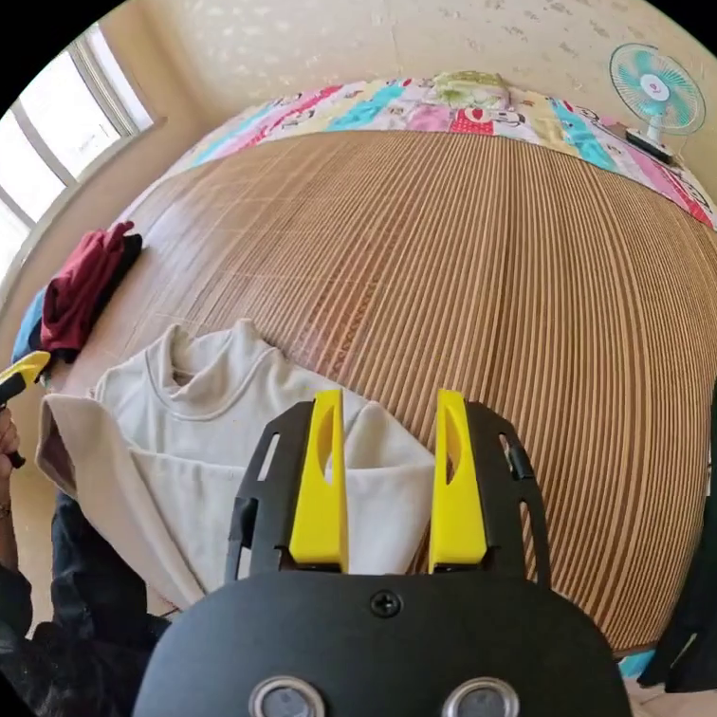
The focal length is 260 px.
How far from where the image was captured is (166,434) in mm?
272

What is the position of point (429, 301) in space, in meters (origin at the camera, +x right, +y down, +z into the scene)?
(0.077, -0.065, 0.288)

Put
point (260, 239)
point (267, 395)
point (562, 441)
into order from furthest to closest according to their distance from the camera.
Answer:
point (260, 239)
point (267, 395)
point (562, 441)

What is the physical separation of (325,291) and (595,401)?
0.325m

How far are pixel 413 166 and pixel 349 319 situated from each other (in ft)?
1.211

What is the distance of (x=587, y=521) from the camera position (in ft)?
0.491

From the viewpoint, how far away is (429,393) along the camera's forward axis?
239 millimetres

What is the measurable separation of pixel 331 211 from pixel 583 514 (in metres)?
0.516

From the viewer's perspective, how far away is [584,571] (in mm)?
128

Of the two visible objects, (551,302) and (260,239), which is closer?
(551,302)

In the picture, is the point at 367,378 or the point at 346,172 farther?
the point at 346,172

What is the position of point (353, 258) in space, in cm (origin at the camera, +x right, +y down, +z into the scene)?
(-0.8, -13.1, 34.0)

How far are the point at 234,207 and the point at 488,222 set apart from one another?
19.55 inches

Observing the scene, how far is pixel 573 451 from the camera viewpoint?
0.183m

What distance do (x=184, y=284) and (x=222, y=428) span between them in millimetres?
297

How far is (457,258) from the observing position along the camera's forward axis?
308mm

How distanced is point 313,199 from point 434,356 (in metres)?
0.370

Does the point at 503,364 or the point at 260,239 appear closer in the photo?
the point at 503,364

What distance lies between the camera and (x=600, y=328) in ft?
0.741

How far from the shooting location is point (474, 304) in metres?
0.269

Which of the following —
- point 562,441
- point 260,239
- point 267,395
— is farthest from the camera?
point 260,239

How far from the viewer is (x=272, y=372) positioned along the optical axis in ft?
0.900

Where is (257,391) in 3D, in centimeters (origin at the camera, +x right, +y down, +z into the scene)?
(-10.7, 3.2, 26.8)
